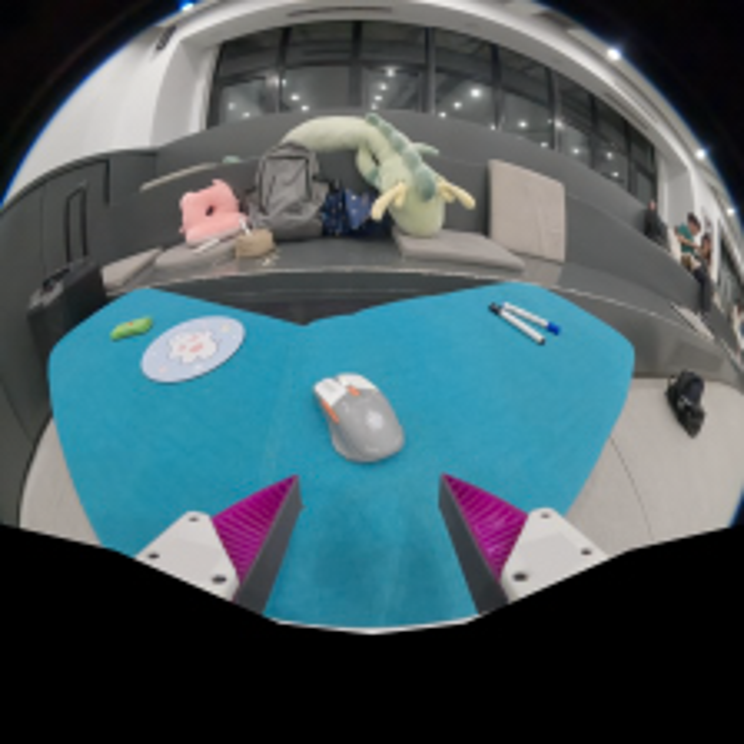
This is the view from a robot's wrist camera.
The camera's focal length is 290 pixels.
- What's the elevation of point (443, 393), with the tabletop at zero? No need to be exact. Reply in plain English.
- Its height is 0 cm.
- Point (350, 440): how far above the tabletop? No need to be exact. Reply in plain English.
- Its height is 2 cm.
